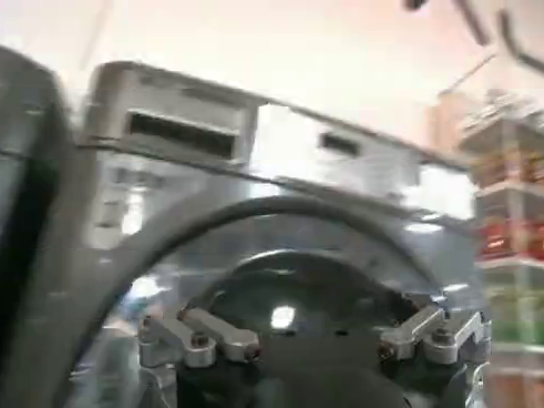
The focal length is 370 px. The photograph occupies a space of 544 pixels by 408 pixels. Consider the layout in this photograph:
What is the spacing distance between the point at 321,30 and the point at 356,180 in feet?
5.911

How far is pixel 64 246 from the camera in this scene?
42.6 cm

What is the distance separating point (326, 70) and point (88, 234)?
6.052ft

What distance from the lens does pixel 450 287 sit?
2.030 feet

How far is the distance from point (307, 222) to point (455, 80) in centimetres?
239.6

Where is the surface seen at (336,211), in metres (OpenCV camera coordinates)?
(0.100, 0.011, 0.563)

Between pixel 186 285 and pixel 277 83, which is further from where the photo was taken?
pixel 277 83

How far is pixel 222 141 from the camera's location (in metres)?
0.532

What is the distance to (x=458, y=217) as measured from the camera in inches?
26.21

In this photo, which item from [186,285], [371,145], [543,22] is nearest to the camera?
[186,285]

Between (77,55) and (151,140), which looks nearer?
(151,140)

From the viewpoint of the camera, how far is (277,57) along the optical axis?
1932 mm

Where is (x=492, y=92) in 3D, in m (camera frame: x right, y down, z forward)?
(1.592, -0.803, 2.559)

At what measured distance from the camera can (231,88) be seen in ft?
1.856

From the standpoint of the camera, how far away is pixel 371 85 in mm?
2118

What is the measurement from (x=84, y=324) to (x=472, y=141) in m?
2.089

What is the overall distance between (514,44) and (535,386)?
2.592m

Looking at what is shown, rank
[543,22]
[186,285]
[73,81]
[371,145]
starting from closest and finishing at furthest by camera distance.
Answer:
[186,285], [371,145], [73,81], [543,22]

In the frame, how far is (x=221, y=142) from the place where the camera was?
1.743 feet

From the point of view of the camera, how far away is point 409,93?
7.272 feet

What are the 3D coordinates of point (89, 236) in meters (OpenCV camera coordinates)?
(-0.211, 0.038, 0.433)

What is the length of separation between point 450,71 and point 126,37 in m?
2.020

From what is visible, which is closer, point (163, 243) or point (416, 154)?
point (163, 243)
